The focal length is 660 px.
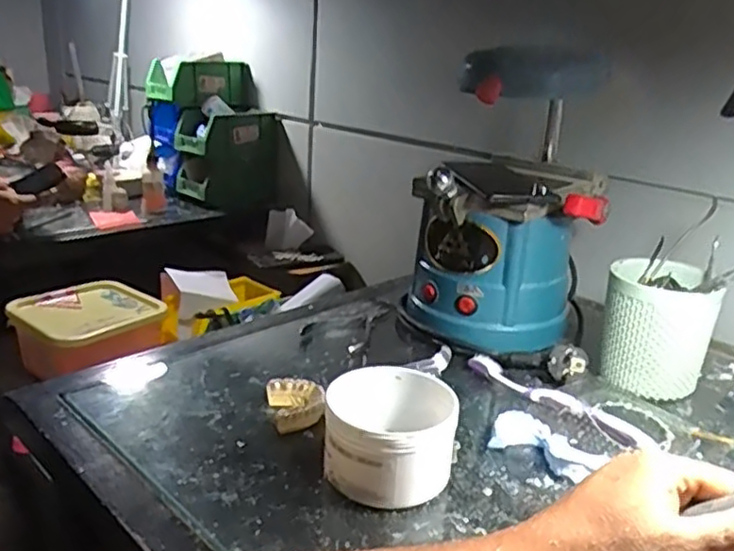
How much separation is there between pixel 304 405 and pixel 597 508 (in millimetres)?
282

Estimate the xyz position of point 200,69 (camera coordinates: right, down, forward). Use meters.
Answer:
(-0.314, -0.389, 1.250)

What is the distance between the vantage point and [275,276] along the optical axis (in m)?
1.151

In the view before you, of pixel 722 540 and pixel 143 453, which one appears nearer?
pixel 722 540

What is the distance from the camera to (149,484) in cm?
45.7

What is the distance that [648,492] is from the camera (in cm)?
32.7

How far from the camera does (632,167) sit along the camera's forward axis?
30.56 inches

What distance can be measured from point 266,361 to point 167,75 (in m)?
0.780

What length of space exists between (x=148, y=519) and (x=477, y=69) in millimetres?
474

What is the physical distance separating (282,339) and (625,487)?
0.412 m

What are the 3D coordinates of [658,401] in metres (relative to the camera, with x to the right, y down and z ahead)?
(0.262, 0.113, 0.595)

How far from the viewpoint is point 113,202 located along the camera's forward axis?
1.164m

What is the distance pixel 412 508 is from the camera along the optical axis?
1.461 ft

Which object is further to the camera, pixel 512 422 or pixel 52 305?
pixel 52 305

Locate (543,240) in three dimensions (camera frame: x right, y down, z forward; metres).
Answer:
(0.173, -0.035, 0.648)

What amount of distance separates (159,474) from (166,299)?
1.928 ft

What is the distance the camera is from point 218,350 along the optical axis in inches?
25.61

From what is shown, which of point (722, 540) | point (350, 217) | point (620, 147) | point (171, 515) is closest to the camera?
point (722, 540)

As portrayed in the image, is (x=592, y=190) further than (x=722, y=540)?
Yes

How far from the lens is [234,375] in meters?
0.598

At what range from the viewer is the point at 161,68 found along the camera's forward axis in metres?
1.198

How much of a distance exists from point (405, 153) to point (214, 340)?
0.642 metres

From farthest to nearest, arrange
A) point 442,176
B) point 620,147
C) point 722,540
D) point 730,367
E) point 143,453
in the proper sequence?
point 620,147
point 730,367
point 442,176
point 143,453
point 722,540
